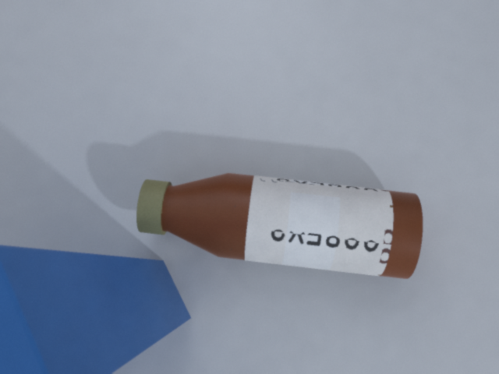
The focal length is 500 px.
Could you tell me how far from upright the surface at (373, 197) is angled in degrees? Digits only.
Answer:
46
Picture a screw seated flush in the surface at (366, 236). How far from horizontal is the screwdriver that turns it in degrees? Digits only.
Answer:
77
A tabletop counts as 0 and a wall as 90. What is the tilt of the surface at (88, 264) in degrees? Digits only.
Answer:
90
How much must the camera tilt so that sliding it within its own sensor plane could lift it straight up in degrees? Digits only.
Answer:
81
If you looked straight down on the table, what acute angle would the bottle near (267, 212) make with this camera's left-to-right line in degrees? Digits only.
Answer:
7
